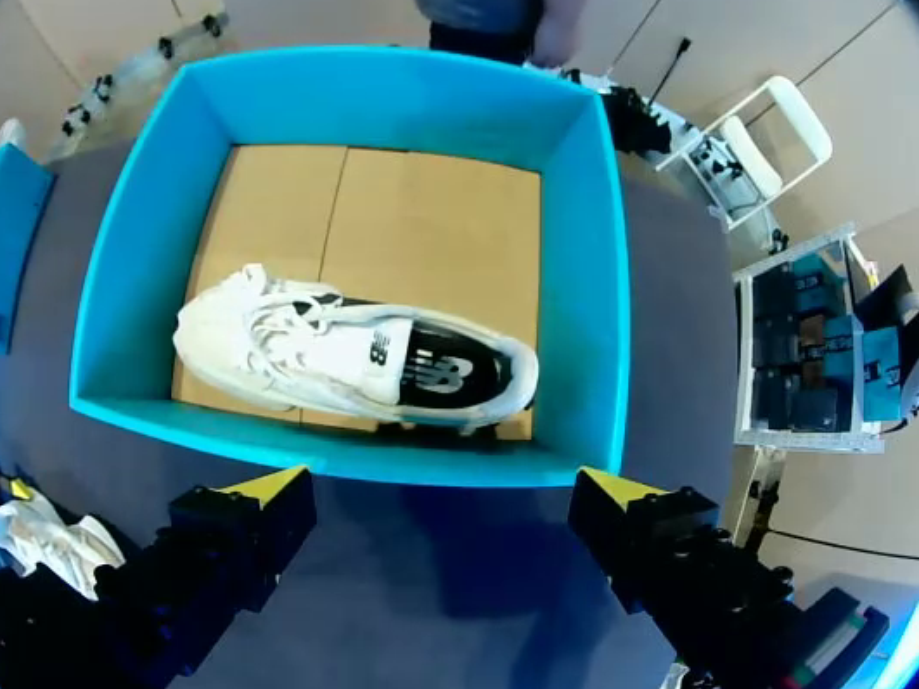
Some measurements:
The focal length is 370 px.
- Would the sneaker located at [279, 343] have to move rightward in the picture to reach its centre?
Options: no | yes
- yes
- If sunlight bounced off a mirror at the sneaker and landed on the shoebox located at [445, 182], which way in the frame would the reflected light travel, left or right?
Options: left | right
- right
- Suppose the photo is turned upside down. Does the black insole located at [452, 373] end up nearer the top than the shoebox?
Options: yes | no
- yes
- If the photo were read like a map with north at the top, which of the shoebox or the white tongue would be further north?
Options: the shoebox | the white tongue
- the shoebox
